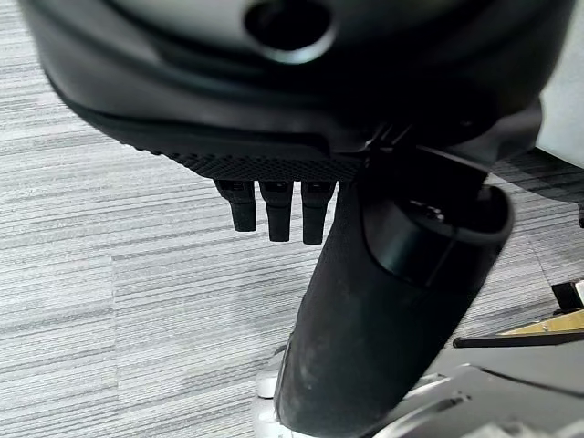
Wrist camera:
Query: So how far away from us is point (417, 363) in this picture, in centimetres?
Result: It's 6.5 cm away.
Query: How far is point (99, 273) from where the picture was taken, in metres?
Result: Around 0.559 m.
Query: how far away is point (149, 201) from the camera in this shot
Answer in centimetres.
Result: 61.8 cm, roughly.
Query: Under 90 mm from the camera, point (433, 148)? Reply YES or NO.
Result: YES.
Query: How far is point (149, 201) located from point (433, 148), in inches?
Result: roughly 26.4 in
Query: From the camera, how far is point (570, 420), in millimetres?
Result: That's 90 mm.
